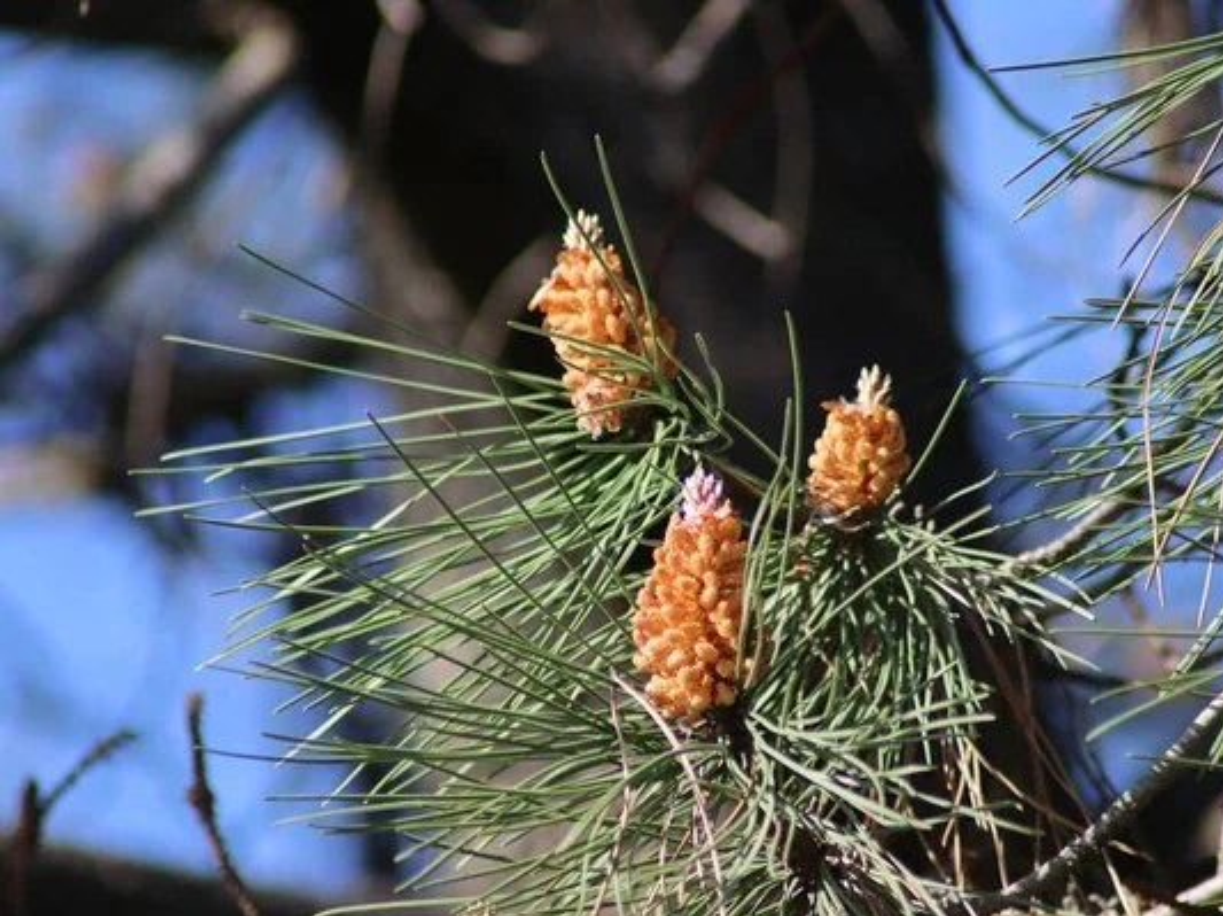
I'd like the distance from the camera to pixel (574,751).
22.1 inches
Along the viewing direction, how far away is the immature cone at (694,604)?
21.2 inches
If you measured straight from the immature cone at (694,604) to pixel (854,673) with a ruler, what would you get?
2.2 inches
Given 10 inches, is pixel (866,483) nearer the camera than that? Reply YES or NO.
NO
Tell me if pixel (854,673) is beyond 10 inches from the camera. Reply YES or NO.
YES
